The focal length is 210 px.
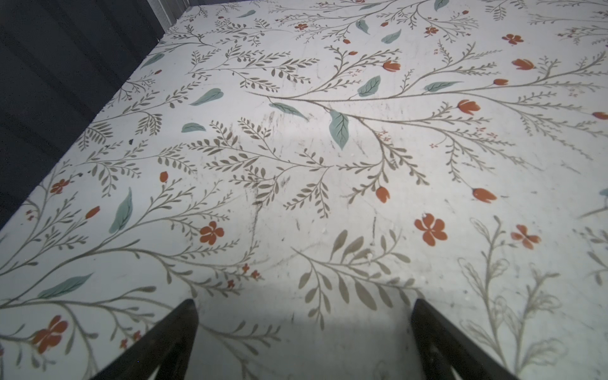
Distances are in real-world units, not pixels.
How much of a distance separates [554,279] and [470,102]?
12.0 cm

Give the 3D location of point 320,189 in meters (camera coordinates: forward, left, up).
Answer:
(0.139, -0.011, 0.000)

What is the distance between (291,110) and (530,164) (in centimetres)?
16.6

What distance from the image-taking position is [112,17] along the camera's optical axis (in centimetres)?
26.1

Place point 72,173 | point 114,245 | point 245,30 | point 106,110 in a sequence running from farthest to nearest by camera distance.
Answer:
1. point 245,30
2. point 106,110
3. point 72,173
4. point 114,245

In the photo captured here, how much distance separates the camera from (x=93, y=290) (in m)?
0.122

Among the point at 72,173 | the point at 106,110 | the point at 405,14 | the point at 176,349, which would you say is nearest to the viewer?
the point at 176,349

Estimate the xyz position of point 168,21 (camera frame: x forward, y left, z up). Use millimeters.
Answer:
(324, 206, 240)

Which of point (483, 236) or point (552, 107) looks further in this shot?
point (552, 107)

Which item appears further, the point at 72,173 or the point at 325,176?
the point at 72,173

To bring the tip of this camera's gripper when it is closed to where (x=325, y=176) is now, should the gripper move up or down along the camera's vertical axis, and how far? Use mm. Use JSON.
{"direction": "up", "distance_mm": 59}

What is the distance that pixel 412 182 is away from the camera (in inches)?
5.28

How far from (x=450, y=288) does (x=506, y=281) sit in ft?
0.086

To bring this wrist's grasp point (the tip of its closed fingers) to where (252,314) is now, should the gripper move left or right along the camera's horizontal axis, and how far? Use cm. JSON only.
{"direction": "left", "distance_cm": 2.6}

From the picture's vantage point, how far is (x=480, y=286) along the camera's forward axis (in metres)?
0.102

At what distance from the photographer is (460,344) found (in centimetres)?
6.8

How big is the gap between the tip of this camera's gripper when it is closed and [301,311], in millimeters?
12

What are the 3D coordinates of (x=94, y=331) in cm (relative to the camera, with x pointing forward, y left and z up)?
(11.1, 11.0, -6.9)

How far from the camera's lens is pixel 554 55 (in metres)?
0.180

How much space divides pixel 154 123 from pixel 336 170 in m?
0.171

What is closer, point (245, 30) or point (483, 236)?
point (483, 236)

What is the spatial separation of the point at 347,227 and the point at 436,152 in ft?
0.262

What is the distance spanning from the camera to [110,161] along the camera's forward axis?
0.175 m

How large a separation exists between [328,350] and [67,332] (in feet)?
0.449

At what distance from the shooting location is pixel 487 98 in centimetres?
16.3

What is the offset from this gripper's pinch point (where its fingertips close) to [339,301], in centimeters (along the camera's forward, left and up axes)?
(1.0, -1.7, -0.1)

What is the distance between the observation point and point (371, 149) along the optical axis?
15.1cm
